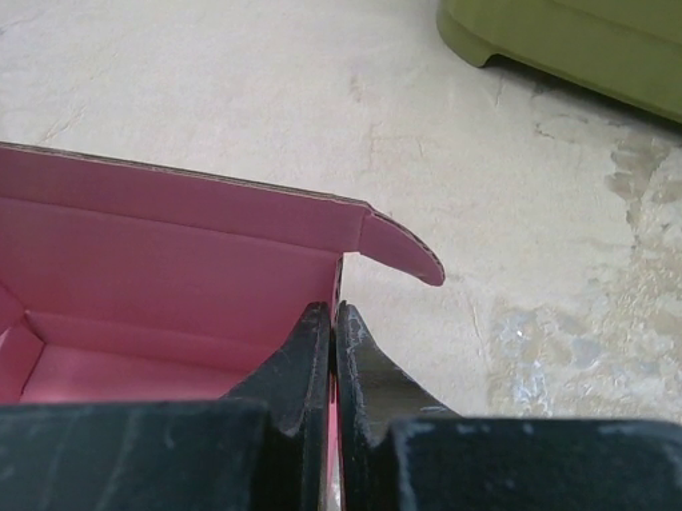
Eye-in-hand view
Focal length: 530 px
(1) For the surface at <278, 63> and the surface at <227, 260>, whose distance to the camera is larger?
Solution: surface at <278, 63>
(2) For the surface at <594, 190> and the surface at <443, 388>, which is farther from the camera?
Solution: surface at <594, 190>
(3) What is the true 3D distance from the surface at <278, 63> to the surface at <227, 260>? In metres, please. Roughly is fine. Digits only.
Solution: 0.21
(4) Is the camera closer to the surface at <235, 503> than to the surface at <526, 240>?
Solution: yep
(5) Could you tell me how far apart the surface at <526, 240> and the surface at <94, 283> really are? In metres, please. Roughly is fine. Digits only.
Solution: 0.20
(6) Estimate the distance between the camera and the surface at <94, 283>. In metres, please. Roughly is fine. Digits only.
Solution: 0.16
